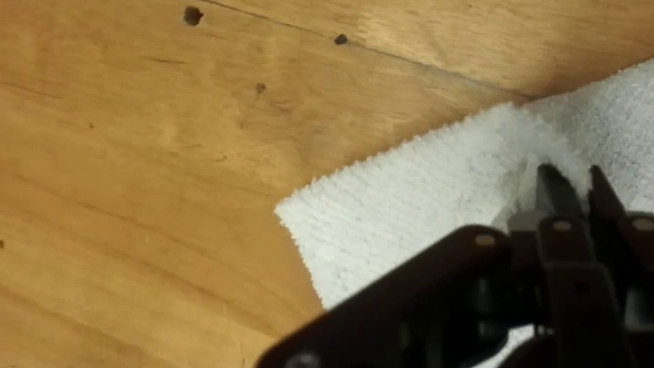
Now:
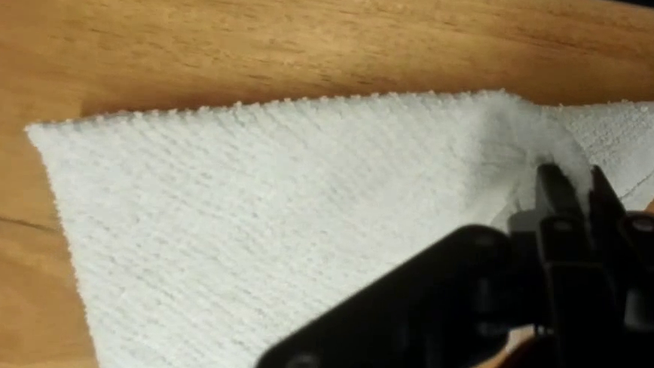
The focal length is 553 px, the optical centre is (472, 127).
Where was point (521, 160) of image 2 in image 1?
moved
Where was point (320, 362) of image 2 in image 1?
on the gripper
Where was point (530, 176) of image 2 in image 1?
moved
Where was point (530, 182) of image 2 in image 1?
moved
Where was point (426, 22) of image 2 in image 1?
out of view
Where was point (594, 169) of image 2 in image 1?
on the gripper
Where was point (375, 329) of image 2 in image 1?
on the gripper
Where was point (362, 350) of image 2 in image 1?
on the gripper
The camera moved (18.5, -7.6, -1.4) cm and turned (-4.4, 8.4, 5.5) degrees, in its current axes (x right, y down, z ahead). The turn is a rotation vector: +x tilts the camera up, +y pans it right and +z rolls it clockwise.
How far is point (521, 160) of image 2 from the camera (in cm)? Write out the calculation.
Same point in image 1: it moved, so can't triangulate
Estimated depth ≈ 19.6 cm
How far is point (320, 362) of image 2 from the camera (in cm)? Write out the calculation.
Same point in image 1: it moves with the camera, so can't triangulate
Estimated depth ≈ 8.6 cm
